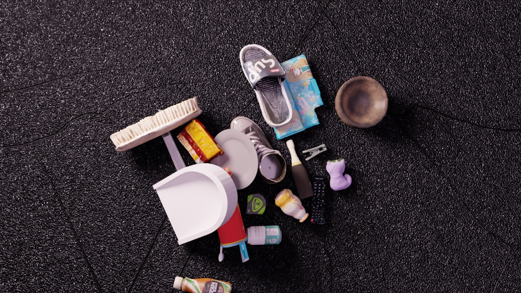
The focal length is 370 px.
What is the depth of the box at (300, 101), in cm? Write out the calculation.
Opposite edges: (303, 54), (295, 133)
Physical size across the view ≈ 24.8 cm
Size in pixels = √((303 - 295)² + (133 - 54)²) = 79 px
Depth = focal length × physical size / size in pixels = 370 × 24.8 / 79 = 116.2 cm
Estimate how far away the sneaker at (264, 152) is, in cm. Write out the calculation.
Opposite edges: (238, 116), (280, 181)
Physical size across the view ≈ 22.8 cm
Size in pixels = √((280 - 238)² + (181 - 116)²) = 77 px
Depth = focal length × physical size / size in pixels = 370 × 22.8 / 77 = 109.6 cm
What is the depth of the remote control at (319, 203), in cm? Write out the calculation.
Opposite edges: (319, 176), (317, 224)
Physical size across the view ≈ 15.1 cm
Size in pixels = √((319 - 317)² + (224 - 176)²) = 48 px
Depth = focal length × physical size / size in pixels = 370 × 15.1 / 48 = 116.4 cm
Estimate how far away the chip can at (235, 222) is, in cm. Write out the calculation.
Opposite edges: (224, 168), (241, 240)
Physical size across the view ≈ 21.4 cm
Size in pixels = √((241 - 224)² + (240 - 168)²) = 74 px
Depth = focal length × physical size / size in pixels = 370 × 21.4 / 74 = 107.0 cm
